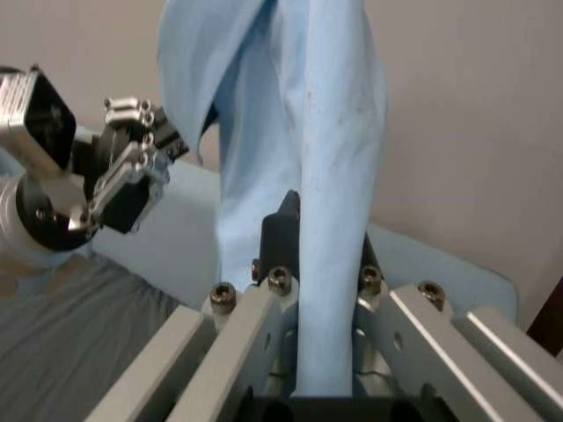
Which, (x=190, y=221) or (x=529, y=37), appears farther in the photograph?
(x=190, y=221)

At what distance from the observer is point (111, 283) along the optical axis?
1.06 metres

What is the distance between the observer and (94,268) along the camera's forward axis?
3.641 ft

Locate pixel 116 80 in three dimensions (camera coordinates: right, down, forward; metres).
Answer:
(-0.470, -0.288, 0.818)

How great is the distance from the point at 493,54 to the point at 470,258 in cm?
31.6

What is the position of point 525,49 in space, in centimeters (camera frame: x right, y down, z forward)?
(38.7, -19.2, 44.2)

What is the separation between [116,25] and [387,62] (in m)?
0.69

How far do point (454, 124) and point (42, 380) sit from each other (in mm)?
1181

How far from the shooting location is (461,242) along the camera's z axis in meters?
0.61

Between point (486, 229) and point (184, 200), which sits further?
point (184, 200)

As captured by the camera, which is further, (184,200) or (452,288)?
(184,200)

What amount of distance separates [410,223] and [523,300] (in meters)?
0.26

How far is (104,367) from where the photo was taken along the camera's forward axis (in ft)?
2.83

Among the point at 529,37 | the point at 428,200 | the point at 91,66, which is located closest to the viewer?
the point at 529,37

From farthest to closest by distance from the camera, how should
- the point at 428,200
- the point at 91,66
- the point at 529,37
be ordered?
the point at 91,66
the point at 428,200
the point at 529,37

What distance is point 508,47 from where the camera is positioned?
450 mm

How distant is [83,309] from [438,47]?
1.18m

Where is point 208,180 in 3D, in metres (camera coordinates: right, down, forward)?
(-0.190, -0.066, 0.774)

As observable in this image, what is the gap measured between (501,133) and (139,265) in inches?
44.13

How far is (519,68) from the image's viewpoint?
17.86 inches

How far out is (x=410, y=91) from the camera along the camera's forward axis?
530mm

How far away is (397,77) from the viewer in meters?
0.53

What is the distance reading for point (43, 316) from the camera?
970 mm
